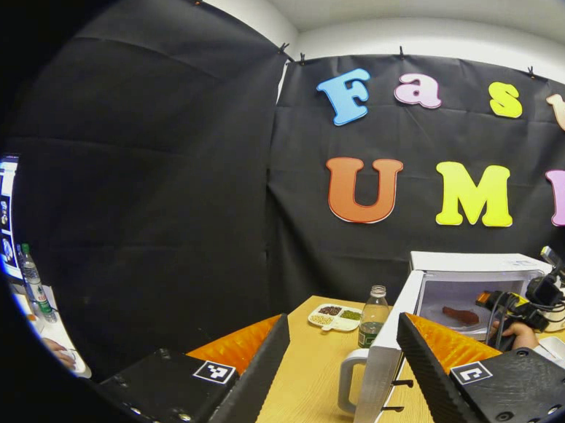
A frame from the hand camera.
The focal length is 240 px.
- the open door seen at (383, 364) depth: 15 cm
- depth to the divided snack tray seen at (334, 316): 59 cm
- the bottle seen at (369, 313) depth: 38 cm
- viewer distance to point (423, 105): 79 cm
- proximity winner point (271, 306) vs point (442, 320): point (442, 320)
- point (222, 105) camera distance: 79 cm
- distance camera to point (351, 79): 94 cm
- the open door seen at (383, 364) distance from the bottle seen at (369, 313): 25 cm
